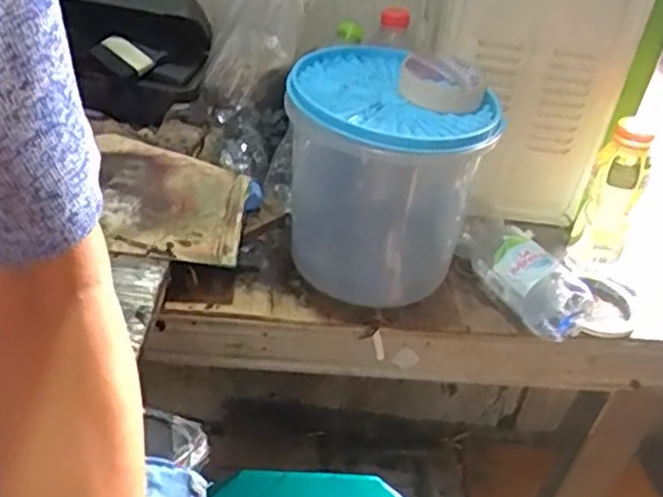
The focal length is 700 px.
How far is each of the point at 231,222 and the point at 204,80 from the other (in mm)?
299

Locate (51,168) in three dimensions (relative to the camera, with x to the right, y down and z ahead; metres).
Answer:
(-0.117, -0.033, 0.292)

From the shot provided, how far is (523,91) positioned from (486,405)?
959mm

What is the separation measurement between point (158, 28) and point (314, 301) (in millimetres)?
438

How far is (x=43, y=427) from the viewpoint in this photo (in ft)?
1.077

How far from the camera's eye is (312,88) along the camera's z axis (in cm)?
60.2

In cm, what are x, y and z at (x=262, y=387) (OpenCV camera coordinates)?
(-14.7, 29.6, 149.4)

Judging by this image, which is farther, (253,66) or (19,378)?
(253,66)

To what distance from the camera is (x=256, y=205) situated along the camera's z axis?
2.423 ft

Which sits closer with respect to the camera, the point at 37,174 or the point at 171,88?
the point at 37,174

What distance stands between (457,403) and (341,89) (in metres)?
1.043

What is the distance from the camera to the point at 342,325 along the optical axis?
0.667 metres

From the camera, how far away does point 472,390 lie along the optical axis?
59.47 inches

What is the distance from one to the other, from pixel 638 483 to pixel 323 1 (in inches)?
42.78

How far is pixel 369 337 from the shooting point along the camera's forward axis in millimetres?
675

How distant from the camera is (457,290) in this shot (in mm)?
724

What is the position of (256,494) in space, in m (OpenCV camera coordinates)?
(-0.098, 0.324, 0.920)

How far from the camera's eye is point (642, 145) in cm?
67.9

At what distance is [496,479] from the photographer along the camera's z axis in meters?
1.448

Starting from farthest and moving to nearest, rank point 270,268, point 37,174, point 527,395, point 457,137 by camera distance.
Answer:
point 527,395 → point 270,268 → point 457,137 → point 37,174

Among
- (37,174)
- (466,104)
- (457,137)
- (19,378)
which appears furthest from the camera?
(466,104)

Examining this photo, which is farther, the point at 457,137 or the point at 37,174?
the point at 457,137

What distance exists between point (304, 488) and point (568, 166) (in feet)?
1.740
